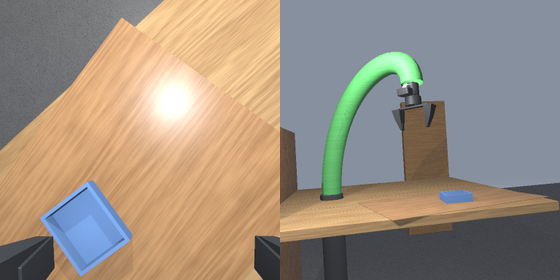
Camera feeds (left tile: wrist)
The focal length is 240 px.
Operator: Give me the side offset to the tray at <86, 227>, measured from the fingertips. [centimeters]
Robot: 10.0 cm to the left
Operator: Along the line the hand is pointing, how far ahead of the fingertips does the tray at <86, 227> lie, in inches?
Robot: ~9.6 in
